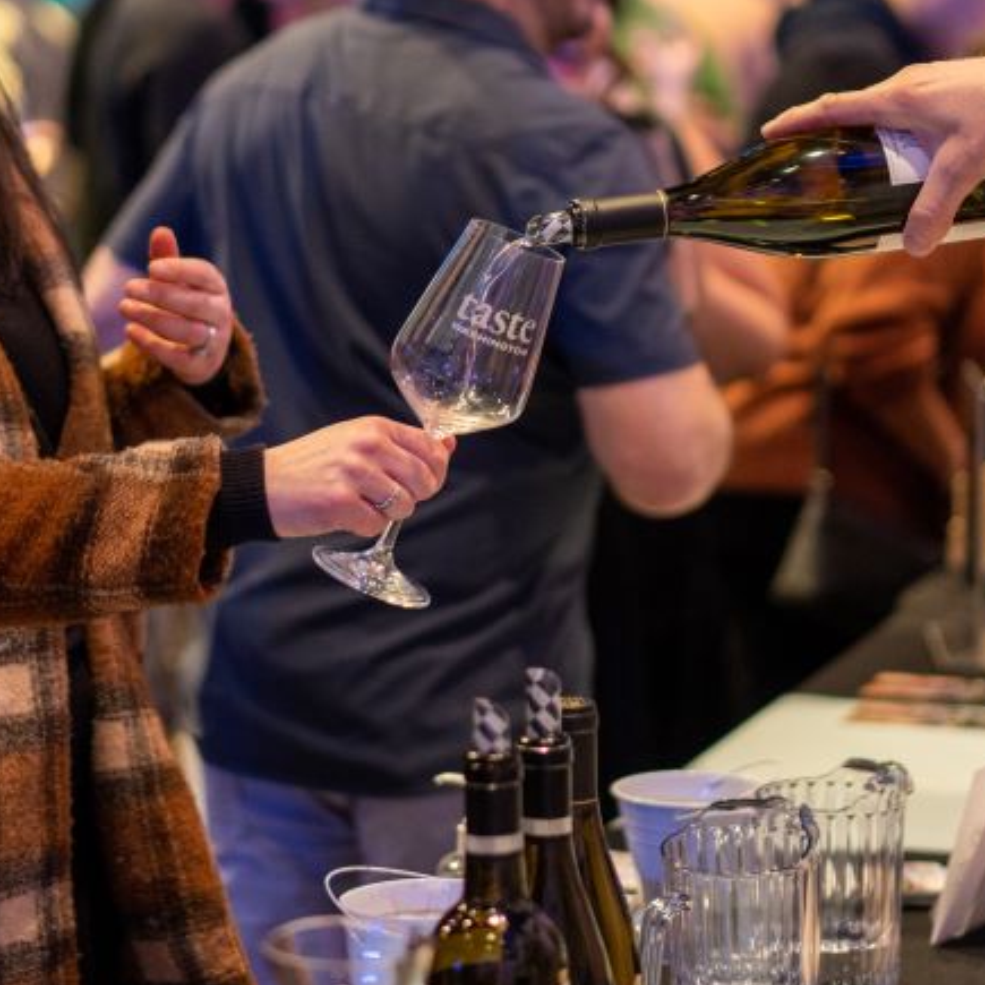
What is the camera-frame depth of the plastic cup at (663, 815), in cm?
168.8
